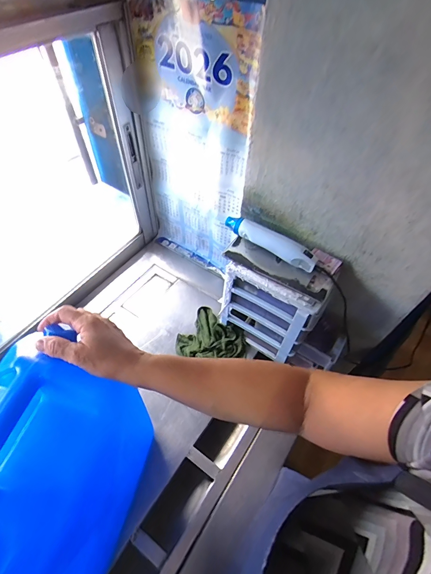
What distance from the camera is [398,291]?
26.79 inches

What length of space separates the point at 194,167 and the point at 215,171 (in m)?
0.071

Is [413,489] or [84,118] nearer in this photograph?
[413,489]

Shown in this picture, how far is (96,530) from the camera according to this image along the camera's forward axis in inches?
17.80

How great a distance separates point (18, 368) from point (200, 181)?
0.636 m

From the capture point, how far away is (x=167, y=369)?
36.1 cm

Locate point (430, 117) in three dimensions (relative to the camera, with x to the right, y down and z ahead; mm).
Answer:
(328, -259, 475)

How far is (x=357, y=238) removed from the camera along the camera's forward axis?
2.135ft

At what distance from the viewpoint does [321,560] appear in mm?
234

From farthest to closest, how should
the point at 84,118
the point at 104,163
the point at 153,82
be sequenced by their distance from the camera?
the point at 104,163 > the point at 84,118 > the point at 153,82

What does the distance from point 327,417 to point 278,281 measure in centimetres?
37.6

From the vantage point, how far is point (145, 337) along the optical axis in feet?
2.822

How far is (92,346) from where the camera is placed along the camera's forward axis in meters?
0.356

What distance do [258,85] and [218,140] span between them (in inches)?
7.13

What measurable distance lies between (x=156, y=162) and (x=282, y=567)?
0.911 metres

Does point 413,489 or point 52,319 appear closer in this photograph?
point 413,489

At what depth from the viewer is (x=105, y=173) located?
1.335 metres

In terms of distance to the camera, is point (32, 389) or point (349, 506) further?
point (32, 389)

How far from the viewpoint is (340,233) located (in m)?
0.662

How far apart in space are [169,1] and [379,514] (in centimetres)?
80.8

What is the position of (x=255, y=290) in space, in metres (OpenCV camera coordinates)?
(0.091, 0.009, 0.711)

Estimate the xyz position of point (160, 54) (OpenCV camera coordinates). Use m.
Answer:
(-0.118, -0.499, 0.670)

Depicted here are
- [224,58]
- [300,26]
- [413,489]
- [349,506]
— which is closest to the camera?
[413,489]
